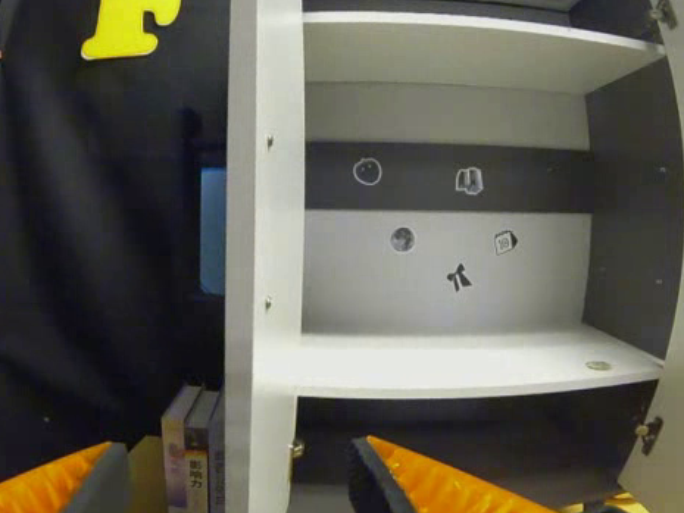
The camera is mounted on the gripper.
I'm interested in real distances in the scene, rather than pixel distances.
[INFO] spatial distance pixel (x=536, y=259) to pixel (x=430, y=422): 14 inches
[INFO] pixel (x=453, y=346) or pixel (x=53, y=427) in front: pixel (x=453, y=346)
[INFO] depth at pixel (x=209, y=322): 37 inches
[INFO] Euclidean pixel (x=209, y=322)–pixel (x=30, y=334): 16 inches
[INFO] depth at pixel (x=30, y=334): 34 inches
